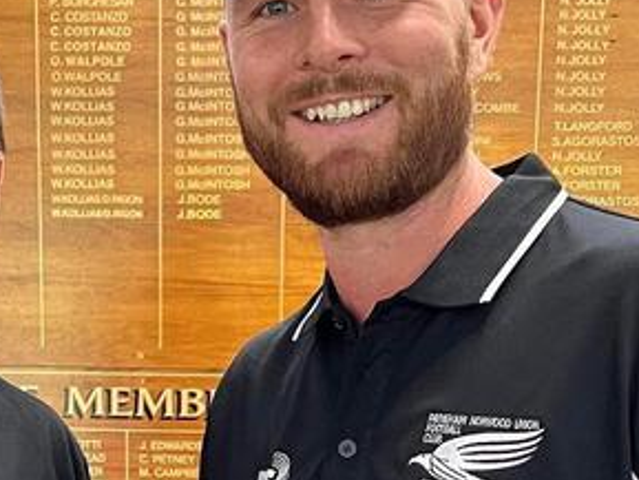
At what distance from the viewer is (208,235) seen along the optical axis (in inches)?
85.3

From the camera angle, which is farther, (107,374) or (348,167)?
(107,374)

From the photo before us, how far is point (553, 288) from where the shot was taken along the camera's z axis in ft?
3.75

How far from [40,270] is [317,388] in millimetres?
1084

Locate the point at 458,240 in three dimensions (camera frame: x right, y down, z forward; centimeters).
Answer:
(16, 0, 119)

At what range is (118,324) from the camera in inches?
84.5

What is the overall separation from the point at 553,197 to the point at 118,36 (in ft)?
3.86

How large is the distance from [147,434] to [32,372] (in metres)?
0.29

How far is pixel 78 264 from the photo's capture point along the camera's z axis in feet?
6.98

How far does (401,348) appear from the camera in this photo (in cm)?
116

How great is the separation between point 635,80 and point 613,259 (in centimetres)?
121

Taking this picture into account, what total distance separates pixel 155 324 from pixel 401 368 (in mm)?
1108

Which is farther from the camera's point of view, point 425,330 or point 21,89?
point 21,89

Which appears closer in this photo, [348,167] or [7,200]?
[348,167]

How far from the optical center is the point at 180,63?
2.12 metres

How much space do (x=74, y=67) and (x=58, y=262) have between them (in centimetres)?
43

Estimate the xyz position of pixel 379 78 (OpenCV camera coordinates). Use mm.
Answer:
(65, -181, 1135)

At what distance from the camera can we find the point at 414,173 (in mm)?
1152

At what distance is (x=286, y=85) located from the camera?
1.16 metres

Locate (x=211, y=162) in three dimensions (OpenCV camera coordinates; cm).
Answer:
(-24, -17, 215)

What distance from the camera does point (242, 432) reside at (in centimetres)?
133
